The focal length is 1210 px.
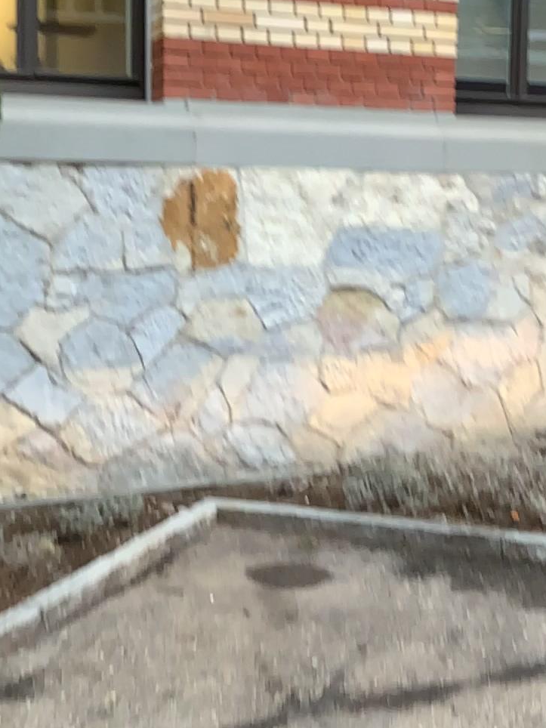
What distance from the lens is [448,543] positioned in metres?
4.87

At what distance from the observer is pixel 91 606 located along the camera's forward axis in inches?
166

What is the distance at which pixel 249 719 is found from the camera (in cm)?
343

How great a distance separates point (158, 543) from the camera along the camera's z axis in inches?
189
